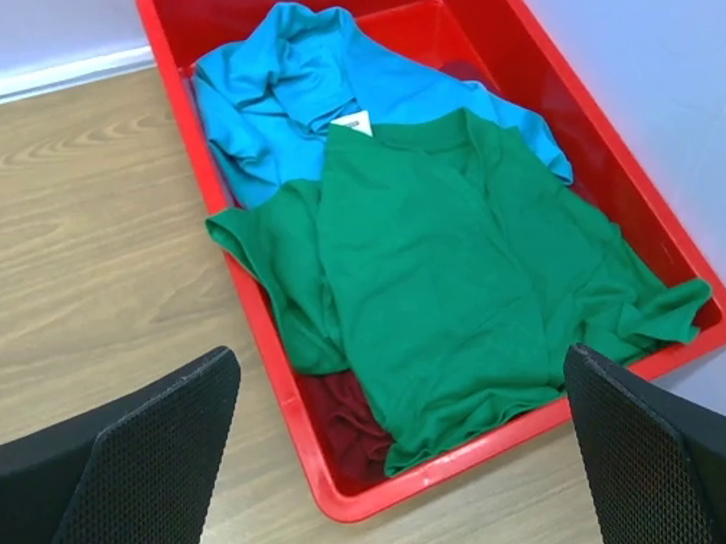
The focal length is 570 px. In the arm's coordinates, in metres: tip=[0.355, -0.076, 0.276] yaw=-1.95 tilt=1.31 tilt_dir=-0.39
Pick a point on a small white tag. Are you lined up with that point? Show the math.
Small white tag: pixel (360, 123)
Spot straight below the gripper: (390, 470)
Gap right in the image: about -0.026 m
Gap up in the image: about 0.246 m
Image right, in the arm's axes = (cos(yaw), sin(yaw)) = (cos(-1.95), sin(-1.95)) = (-0.370, -0.929)
Image up, in the arm's axes = (-sin(yaw), cos(yaw)) = (0.929, -0.370)
Move = gap right * image right + gap up * image up = -0.026 * (-0.370, -0.929) + 0.246 * (0.929, -0.370) = (0.238, -0.067) m
Goal = tip + move = (0.355, -0.076) + (0.238, -0.067) = (0.593, -0.143) m
Length of the move = sqrt(0.238^2 + (-0.067)^2) = 0.247 m
Lined up (within 0.02 m)? 0.247 >= 0.02, so no
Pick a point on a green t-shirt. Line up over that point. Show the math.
Green t-shirt: pixel (440, 268)
Spot straight below the gripper: (390, 470)
Gap right in the image: about 0.031 m
Gap up in the image: about 0.123 m
Image right, in the arm's axes = (cos(yaw), sin(yaw)) = (cos(-1.95), sin(-1.95)) = (-0.370, -0.929)
Image up, in the arm's axes = (-sin(yaw), cos(yaw)) = (0.929, -0.370)
Move = gap right * image right + gap up * image up = 0.031 * (-0.370, -0.929) + 0.123 * (0.929, -0.370) = (0.103, -0.074) m
Goal = tip + move = (0.355, -0.076) + (0.103, -0.074) = (0.458, -0.150) m
Length of the move = sqrt(0.103^2 + (-0.074)^2) = 0.127 m
Lined up to begin with (within 0.02 m)? 0.127 >= 0.02, so no
